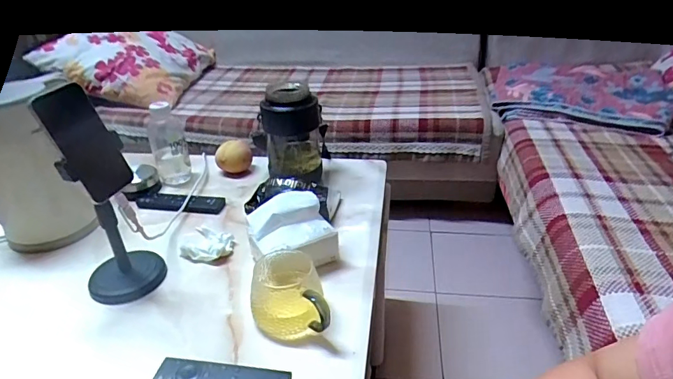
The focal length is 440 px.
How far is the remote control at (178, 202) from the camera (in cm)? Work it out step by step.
Edges: (136, 200), (225, 206)
Physical size across the line of sight: about 17.4 cm
Apparent size = sqrt((225 - 136)^2 + (206 - 200)^2) = 89 px
Depth = focal length * physical size / apparent size = 440 * 17.4 / 89 = 86.0 cm
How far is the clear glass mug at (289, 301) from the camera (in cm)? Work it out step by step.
Edges: (288, 250), (288, 341)
Physical size across the line of sight: about 12.2 cm
Apparent size = 341 - 250 = 91 px
Depth = focal length * physical size / apparent size = 440 * 12.2 / 91 = 59.0 cm
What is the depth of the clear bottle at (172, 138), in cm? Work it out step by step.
Edges: (159, 101), (176, 185)
Physical size across the line of sight: about 18.0 cm
Apparent size = sqrt((176 - 159)^2 + (185 - 101)^2) = 86 px
Depth = focal length * physical size / apparent size = 440 * 18.0 / 86 = 92.1 cm
